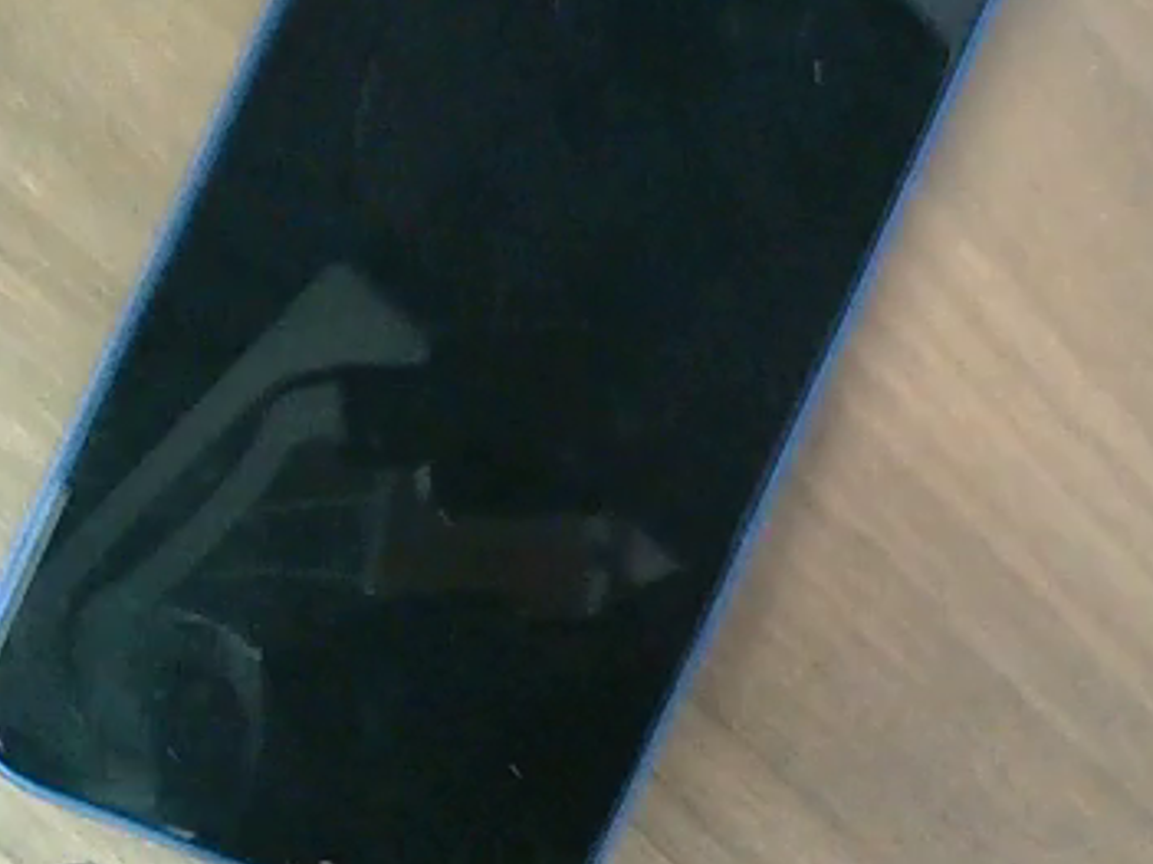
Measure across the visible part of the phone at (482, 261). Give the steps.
Real span ≈ 7.2 cm
Edge pixels: (210, 135), (803, 409)
Span in the image = √((803 - 210)² + (409 - 135)²) = 653 px
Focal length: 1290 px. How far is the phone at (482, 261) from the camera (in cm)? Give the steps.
Distance = focal length · real span / span in the image = 1290 · 7.2 / 653 = 14.2 cm
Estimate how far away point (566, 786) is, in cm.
14.8
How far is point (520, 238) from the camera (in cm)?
14.2
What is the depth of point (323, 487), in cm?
14.0
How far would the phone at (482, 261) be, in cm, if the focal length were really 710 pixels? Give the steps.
Distance = focal length · real span / span in the image = 710 · 7.2 / 653 = 7.8 cm
